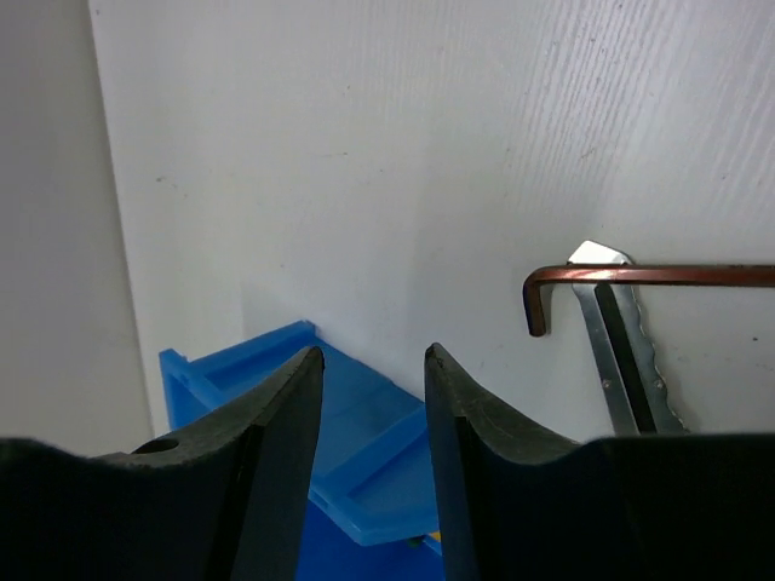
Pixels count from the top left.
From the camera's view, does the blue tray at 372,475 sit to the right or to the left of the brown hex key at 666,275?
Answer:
left
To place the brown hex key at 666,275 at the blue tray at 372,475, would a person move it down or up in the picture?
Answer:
down
